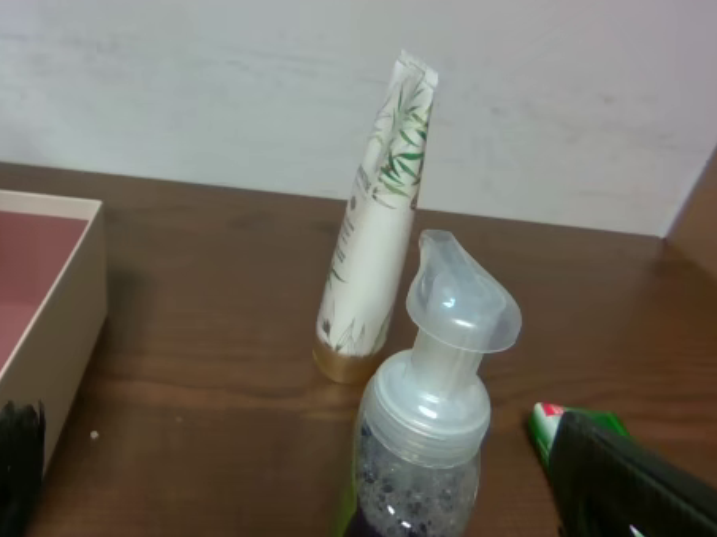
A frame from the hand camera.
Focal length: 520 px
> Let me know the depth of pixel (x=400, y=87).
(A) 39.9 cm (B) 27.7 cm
B
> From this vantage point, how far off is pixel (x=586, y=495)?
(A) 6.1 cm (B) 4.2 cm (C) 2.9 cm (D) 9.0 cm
D
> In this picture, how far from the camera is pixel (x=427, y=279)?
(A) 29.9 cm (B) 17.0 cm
B
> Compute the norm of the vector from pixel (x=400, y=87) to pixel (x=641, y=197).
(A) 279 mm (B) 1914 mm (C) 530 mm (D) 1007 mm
C
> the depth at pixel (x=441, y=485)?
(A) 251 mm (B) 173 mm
B
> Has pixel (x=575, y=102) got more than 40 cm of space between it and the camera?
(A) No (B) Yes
B
